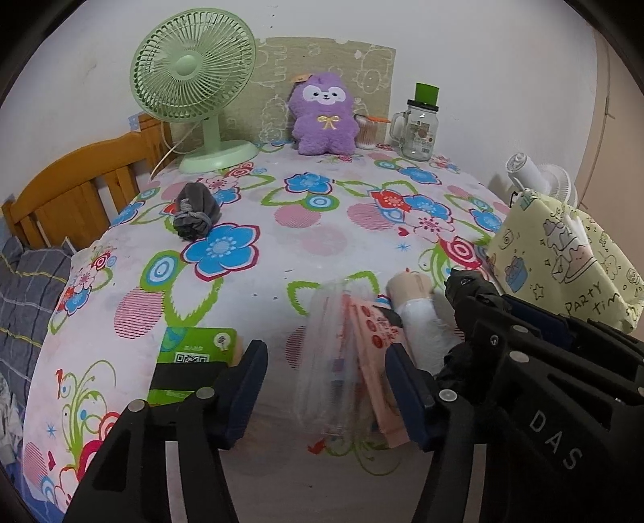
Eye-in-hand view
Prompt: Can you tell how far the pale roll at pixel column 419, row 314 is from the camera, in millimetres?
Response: 158

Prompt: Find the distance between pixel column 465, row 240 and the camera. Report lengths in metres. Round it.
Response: 0.26

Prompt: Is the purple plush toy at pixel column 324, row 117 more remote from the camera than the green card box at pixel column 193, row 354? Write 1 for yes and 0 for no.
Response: 1

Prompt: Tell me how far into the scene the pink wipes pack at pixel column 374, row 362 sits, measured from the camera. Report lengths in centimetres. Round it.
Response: 12

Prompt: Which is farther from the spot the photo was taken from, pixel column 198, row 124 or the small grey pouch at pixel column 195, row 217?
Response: pixel column 198, row 124

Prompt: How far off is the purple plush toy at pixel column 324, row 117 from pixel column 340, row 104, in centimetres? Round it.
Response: 5

